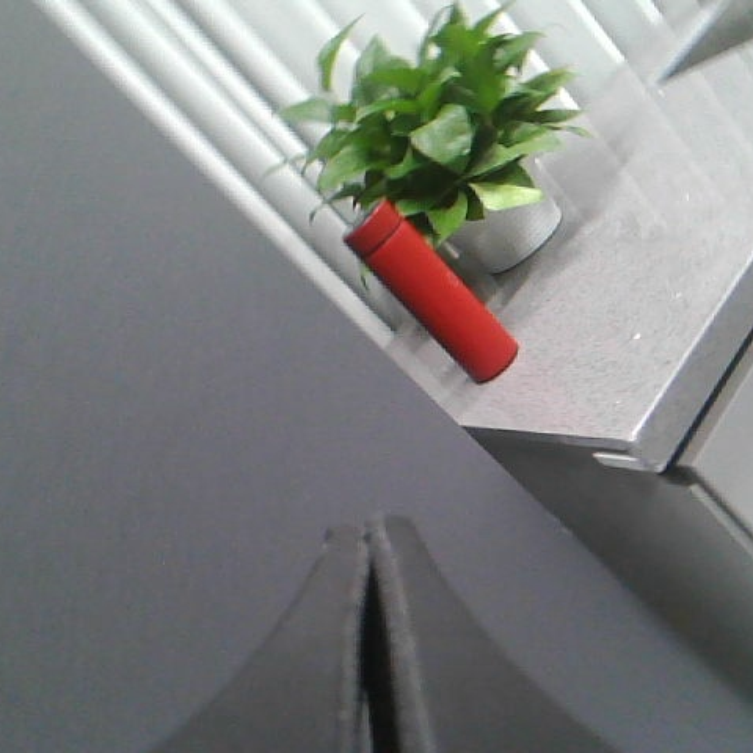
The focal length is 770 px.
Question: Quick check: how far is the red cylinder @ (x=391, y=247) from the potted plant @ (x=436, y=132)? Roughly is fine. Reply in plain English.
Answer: The distance is about 21 cm.

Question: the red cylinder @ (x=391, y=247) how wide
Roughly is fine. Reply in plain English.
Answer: About 6 cm.

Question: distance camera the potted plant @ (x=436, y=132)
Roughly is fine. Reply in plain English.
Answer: Depth: 96 cm.

